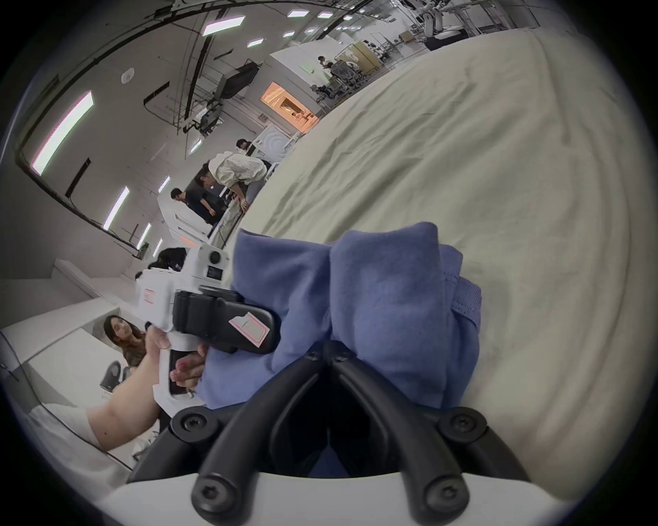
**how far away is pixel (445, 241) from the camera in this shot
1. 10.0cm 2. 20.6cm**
1

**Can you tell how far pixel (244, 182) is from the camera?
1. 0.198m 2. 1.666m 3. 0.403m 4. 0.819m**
2

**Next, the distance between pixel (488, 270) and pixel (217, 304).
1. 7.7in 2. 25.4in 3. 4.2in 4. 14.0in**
1

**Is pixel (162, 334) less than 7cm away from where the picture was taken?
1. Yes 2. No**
2

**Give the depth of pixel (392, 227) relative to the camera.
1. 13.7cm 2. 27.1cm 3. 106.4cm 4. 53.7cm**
1

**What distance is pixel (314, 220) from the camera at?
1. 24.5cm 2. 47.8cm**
1

